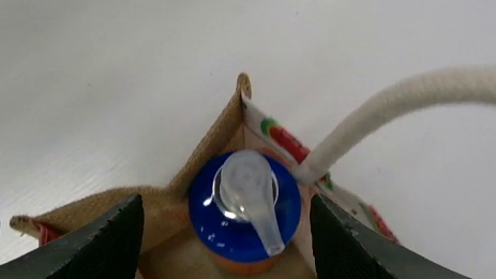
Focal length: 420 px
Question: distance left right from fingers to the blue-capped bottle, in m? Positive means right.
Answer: +0.008

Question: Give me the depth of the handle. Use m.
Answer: 0.116

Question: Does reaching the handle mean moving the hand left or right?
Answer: right

